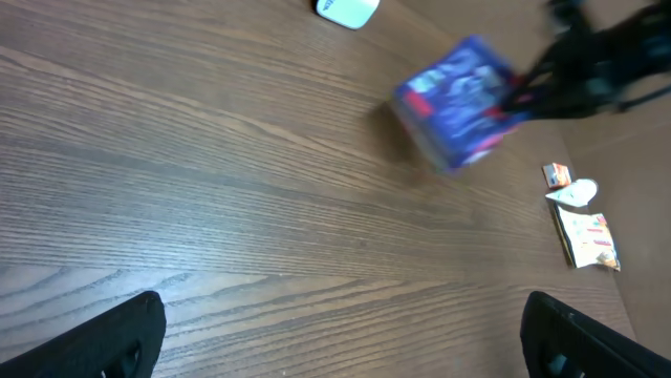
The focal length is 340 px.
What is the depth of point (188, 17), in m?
0.355
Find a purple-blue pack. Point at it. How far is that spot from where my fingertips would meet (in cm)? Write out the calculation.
Where the fingertips would meet: pixel (333, 310), depth ≈ 9.5 cm
Purple-blue pack: pixel (446, 101), depth ≈ 39.9 cm
Forward = object depth - fingertip depth = 39.9 - 9.5 = 30.4 cm
Right of the fingertips ≈ 12.9 cm
Down from the fingertips ≈ -13.7 cm
Total distance = √(forward² + right² + down²) = √(30.4² + 12.9² + (-13.7)²) = 35.8 cm
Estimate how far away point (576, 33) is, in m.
0.317
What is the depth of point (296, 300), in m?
0.319
